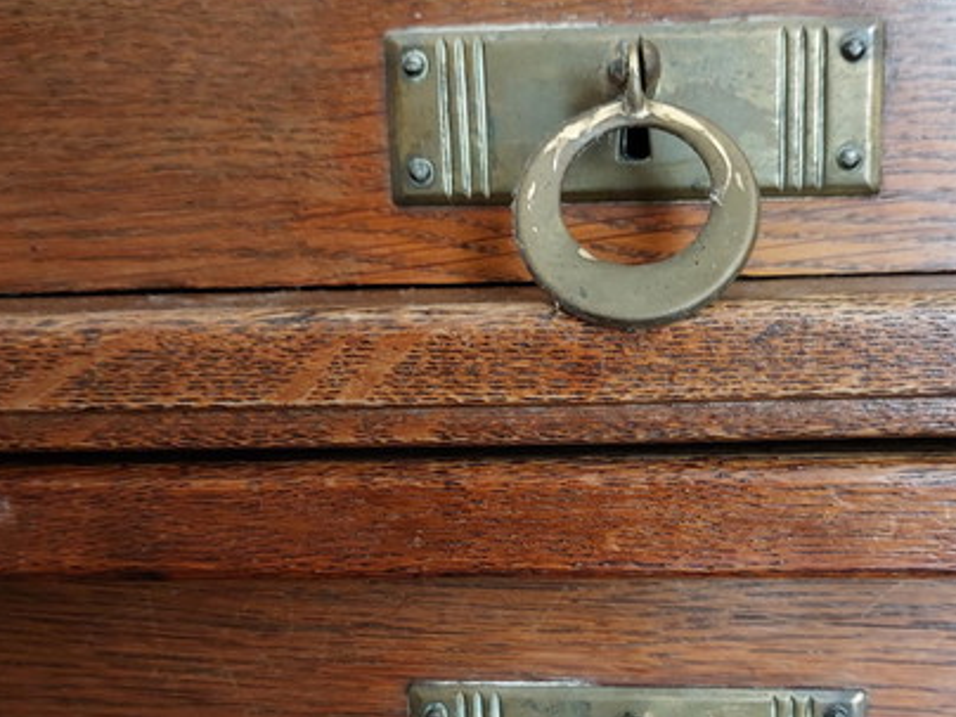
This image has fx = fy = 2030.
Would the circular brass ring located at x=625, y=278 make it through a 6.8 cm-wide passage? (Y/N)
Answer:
Y
